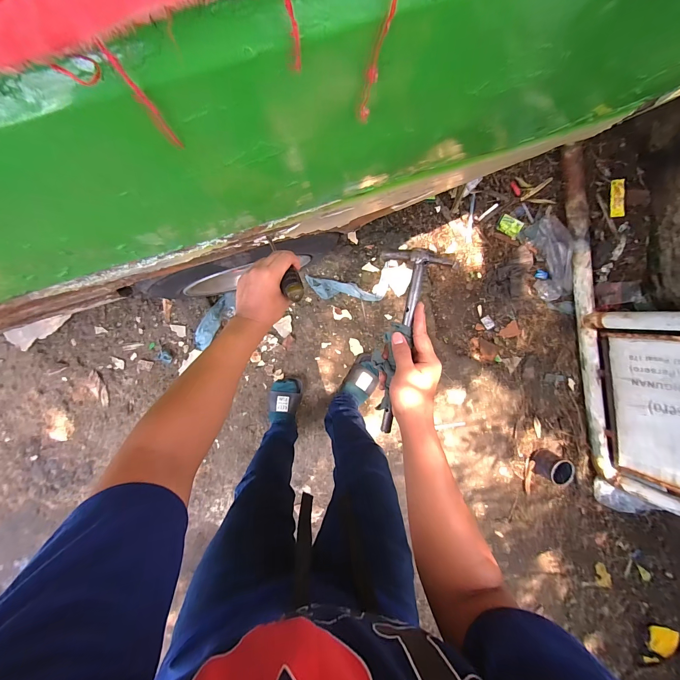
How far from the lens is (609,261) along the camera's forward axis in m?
1.10

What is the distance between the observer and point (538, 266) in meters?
1.12

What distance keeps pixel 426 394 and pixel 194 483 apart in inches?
44.94

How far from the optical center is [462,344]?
1.16 meters

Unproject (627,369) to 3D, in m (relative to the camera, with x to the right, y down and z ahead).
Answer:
(0.951, 0.098, 1.028)

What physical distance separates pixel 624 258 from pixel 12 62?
59.44 inches

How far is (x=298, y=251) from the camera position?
777 mm

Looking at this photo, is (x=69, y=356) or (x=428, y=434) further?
(x=69, y=356)

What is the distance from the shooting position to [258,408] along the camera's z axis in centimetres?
117.0

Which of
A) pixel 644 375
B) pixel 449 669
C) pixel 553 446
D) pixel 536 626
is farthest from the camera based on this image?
pixel 553 446

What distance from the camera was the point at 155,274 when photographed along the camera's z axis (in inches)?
22.81

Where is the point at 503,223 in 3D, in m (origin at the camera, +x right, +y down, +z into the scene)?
(0.585, -0.417, 1.110)

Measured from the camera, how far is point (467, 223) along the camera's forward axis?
1.12 m

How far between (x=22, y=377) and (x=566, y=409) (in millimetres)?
1975

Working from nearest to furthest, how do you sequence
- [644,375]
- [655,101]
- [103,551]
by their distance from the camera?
1. [103,551]
2. [655,101]
3. [644,375]

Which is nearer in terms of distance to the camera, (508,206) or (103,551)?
(103,551)

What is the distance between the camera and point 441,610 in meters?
0.35

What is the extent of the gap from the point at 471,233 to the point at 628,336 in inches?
23.71

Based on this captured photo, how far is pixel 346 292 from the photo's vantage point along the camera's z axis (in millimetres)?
1111

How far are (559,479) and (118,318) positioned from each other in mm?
1668

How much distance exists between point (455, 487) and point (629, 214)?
122.6 centimetres

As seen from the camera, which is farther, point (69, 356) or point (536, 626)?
point (69, 356)

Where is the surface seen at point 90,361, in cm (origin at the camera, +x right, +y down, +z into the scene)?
(-87.8, 7.4, 109.3)
